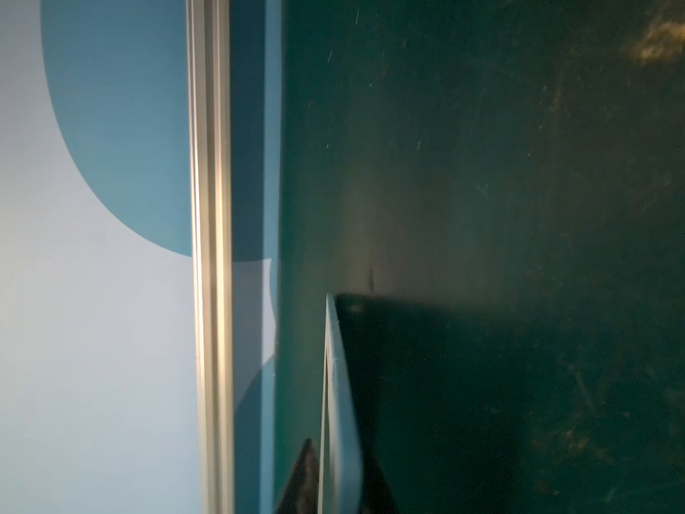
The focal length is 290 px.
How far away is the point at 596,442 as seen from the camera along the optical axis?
0.11m

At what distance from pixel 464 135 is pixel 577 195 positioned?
5.7 cm

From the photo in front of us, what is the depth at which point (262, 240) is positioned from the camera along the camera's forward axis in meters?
0.33

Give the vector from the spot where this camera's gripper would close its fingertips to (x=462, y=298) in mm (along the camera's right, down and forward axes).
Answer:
(65, -35, 60)

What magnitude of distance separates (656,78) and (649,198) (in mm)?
35

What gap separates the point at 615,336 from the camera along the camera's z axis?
0.10m

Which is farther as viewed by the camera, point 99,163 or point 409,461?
point 99,163

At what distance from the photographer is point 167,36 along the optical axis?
25.4 cm

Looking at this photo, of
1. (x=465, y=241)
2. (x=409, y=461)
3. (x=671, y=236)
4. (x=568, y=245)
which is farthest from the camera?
(x=409, y=461)

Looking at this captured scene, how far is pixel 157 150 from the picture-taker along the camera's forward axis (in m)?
0.26

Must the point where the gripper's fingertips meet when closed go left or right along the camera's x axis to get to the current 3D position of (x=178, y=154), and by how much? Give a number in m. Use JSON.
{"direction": "left", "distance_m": 0.151}

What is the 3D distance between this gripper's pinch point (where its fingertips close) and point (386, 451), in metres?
0.14

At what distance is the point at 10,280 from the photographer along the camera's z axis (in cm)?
22.3

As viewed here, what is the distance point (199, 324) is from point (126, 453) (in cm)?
14.8

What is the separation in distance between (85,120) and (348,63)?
21.9 cm

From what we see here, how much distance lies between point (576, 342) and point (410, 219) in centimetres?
9.7

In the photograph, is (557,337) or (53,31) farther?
(53,31)

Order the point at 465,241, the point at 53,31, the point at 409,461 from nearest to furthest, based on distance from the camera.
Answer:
1. the point at 465,241
2. the point at 409,461
3. the point at 53,31

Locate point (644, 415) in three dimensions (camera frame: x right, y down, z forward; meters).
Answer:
(0.104, 0.051, 0.099)

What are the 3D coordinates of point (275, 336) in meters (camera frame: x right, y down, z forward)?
(-0.085, 0.095, 0.356)

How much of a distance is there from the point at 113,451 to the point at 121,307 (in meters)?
0.14

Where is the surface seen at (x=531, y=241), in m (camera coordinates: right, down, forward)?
(0.081, -0.006, 0.127)

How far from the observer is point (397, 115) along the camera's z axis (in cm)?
18.5

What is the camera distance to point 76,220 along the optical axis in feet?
0.79

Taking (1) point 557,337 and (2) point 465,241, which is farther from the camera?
(2) point 465,241

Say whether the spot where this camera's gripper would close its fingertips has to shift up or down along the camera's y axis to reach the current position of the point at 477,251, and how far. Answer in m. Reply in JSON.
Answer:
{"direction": "up", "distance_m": 0.058}

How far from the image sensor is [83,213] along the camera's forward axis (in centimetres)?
24.3
